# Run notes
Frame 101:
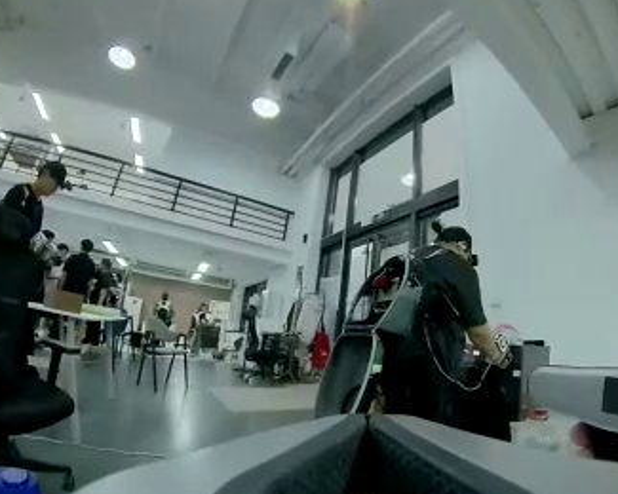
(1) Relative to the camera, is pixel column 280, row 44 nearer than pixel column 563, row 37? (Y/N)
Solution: N
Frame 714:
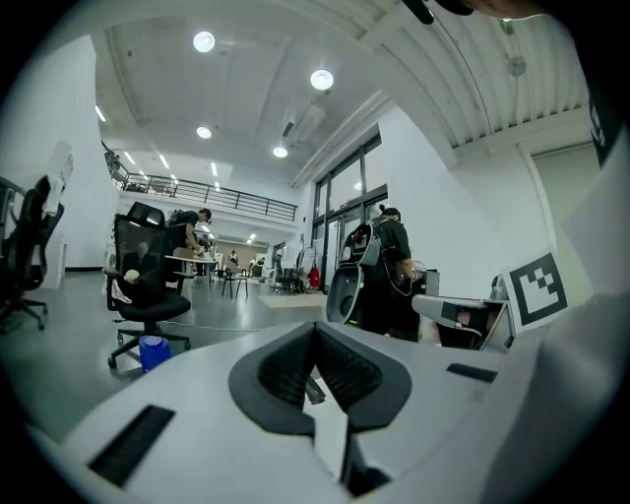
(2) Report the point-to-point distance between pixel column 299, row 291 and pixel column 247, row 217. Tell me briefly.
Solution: It's about 3.60 m.
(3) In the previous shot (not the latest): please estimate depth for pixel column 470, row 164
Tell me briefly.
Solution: 2.79 m from the camera.
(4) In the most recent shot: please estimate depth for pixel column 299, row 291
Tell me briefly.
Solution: That's 4.72 m.
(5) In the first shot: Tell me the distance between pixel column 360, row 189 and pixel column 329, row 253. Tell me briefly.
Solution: About 1.43 m.
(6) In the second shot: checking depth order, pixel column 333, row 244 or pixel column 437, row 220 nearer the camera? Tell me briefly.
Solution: It looks like pixel column 437, row 220 is nearer.
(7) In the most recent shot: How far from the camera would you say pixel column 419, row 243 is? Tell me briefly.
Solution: That's 2.11 m.
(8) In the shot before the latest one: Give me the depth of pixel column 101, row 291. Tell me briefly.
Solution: Close to 4.54 m.
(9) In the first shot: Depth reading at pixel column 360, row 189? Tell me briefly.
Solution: 5.46 m, roughly.
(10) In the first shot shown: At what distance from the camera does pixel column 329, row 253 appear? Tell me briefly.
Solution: The camera is 5.82 m from pixel column 329, row 253.
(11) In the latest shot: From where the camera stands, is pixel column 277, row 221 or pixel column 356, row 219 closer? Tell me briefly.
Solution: Closer: pixel column 356, row 219
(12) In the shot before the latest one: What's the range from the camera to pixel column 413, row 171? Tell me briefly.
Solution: About 4.09 m from the camera.
